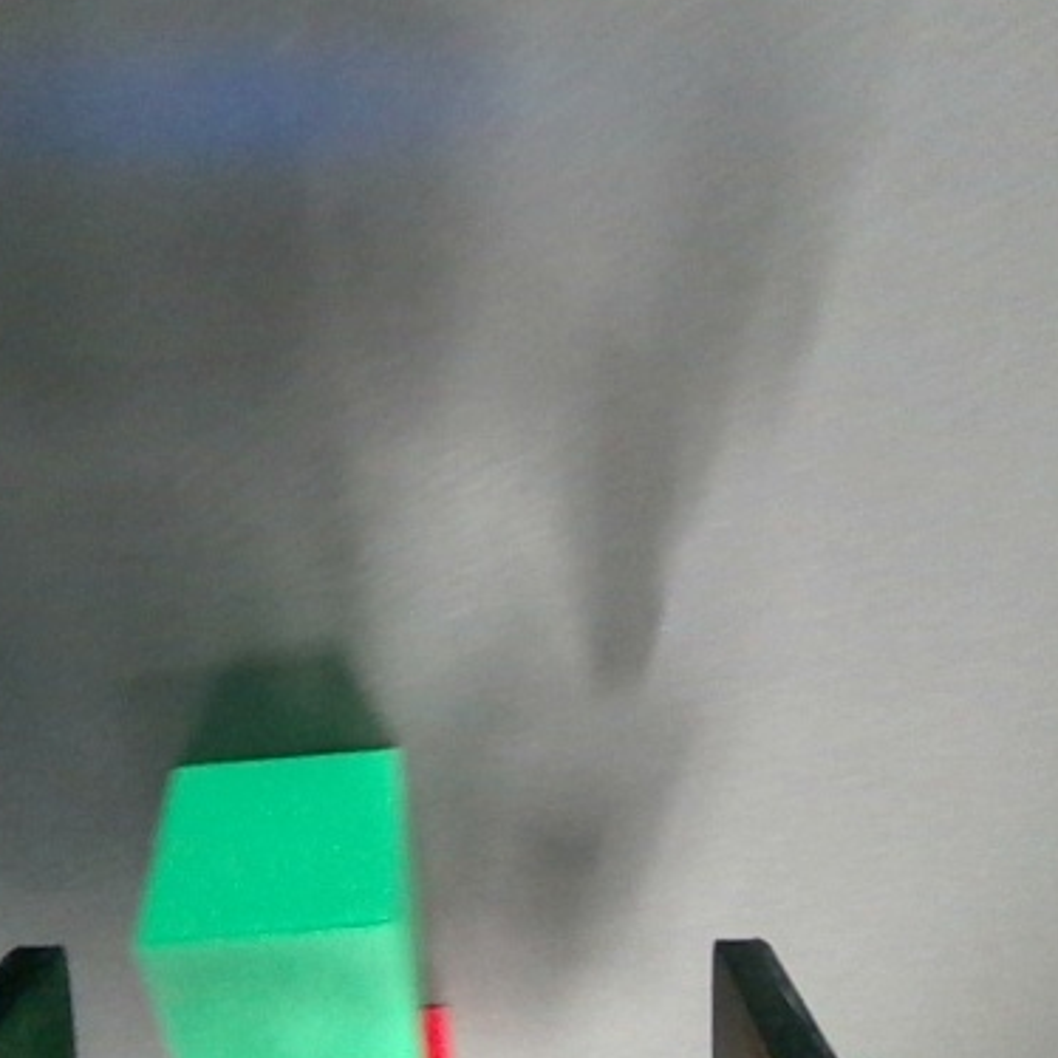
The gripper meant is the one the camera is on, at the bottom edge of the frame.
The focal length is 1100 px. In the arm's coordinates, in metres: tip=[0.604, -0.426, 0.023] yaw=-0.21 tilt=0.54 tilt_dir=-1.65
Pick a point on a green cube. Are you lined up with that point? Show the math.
Green cube: pixel (275, 940)
Spot straight below the gripper: (395, 1015)
Error right in the image ≈ -0.014 m
Error up in the image ≈ 0.031 m
Image right, in the arm's axes = (cos(yaw), sin(yaw)) = (cos(-0.21), sin(-0.21)) = (0.978, -0.208)
Image up, in the arm's axes = (-sin(yaw), cos(yaw)) = (0.208, 0.978)
Move = error right × image right + error up × image up = -0.014 × (0.978, -0.208) + 0.031 × (0.208, 0.978) = (-0.007, 0.033) m
New position = tip + move = (0.604, -0.426) + (-0.007, 0.033) = (0.597, -0.393) m
Distance to move = √((-0.007)² + 0.033²) = 0.034 m
Lined up (within 0.02 m)? 0.034 ≥ 0.02, so no
